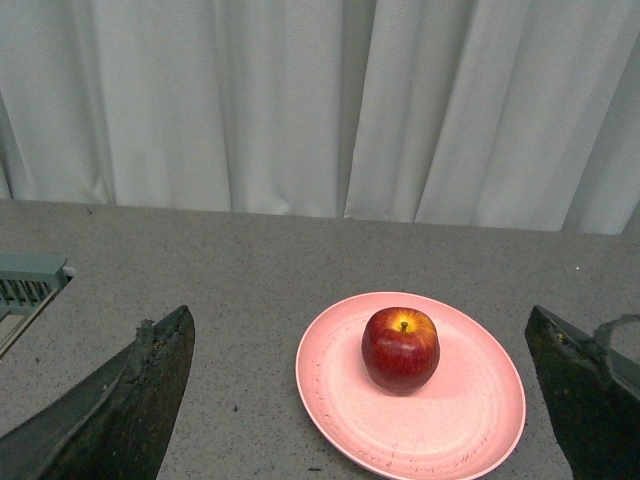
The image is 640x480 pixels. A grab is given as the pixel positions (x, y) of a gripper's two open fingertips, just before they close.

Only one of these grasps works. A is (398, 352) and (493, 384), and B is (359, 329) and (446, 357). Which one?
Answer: B

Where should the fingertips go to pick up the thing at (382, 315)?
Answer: [[356, 335], [445, 362]]

